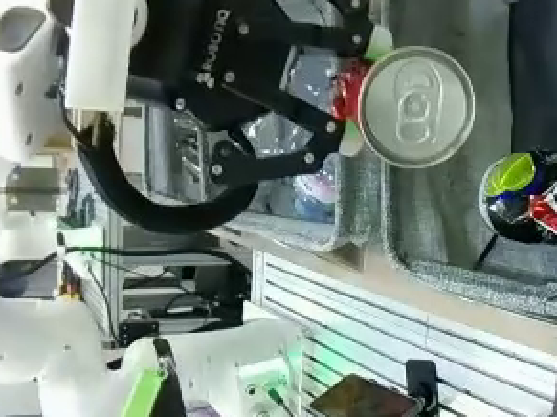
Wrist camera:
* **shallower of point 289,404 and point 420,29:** point 420,29
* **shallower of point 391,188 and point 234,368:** point 391,188
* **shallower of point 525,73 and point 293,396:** point 525,73
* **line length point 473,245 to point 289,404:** 0.68 meters
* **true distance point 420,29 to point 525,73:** 0.08 meters
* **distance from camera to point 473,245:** 0.48 meters
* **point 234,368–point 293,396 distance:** 0.10 meters
